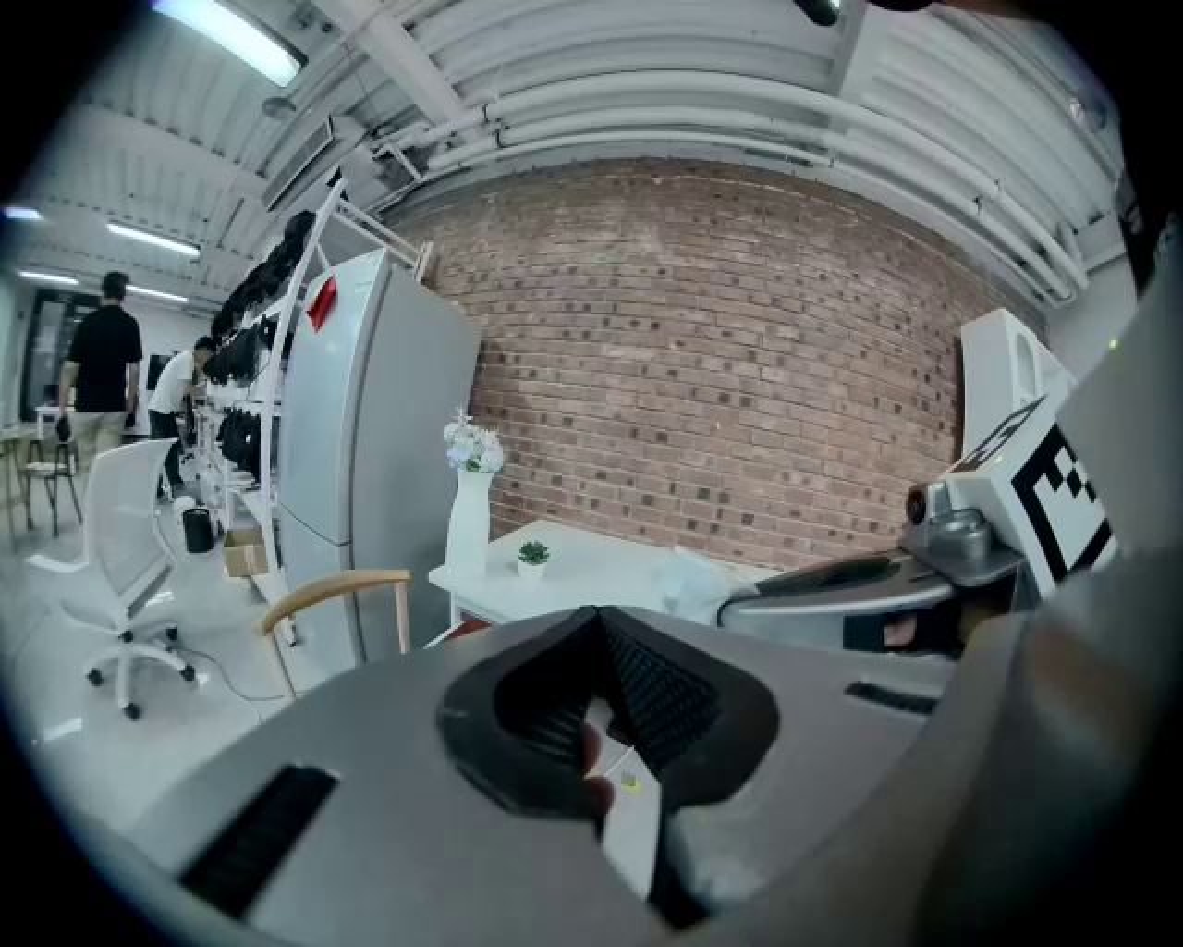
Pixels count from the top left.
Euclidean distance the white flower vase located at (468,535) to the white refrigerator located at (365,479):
46cm
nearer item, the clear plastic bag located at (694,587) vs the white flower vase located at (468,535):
the clear plastic bag
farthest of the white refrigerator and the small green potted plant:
the white refrigerator
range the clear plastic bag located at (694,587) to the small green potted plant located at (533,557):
54cm
